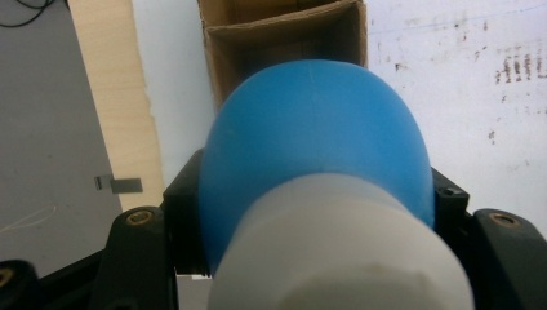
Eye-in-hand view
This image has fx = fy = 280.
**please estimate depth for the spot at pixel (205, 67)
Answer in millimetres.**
347 mm

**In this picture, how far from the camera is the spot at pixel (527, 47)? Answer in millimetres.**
316 mm

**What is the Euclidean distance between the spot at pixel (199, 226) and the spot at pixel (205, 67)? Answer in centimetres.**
29.4 cm

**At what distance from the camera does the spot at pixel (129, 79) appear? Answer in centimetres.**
36.2 cm

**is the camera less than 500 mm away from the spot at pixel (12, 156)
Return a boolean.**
false

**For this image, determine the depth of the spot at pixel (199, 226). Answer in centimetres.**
9.2 cm

